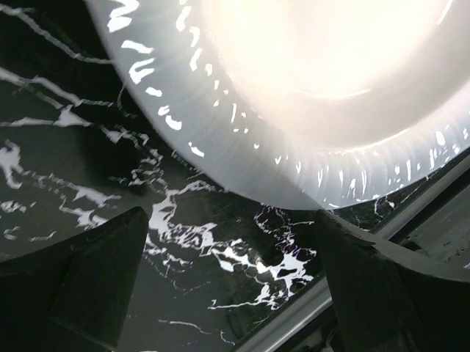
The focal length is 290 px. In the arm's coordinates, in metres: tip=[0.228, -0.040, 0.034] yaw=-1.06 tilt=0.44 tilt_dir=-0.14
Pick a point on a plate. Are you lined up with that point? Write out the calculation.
Plate: at (294, 95)
Where the gripper would land: (220, 189)
Gap right in the picture ≈ 0.034 m
Gap up in the picture ≈ 0.058 m
Picture right, in the arm's axes = (cos(yaw), sin(yaw)) = (cos(-1.06), sin(-1.06)) = (0.489, -0.872)
Picture up, in the arm's axes = (-sin(yaw), cos(yaw)) = (0.872, 0.489)
Move = gap right × picture right + gap up × picture up = 0.034 × (0.489, -0.872) + 0.058 × (0.872, 0.489) = (0.067, -0.001) m
New position = tip + move = (0.228, -0.040) + (0.067, -0.001) = (0.295, -0.041) m
Length of the move = √(0.067² + (-0.001)²) = 0.067 m
Lined up (within 0.02 m)? 0.067 ≥ 0.02, so no
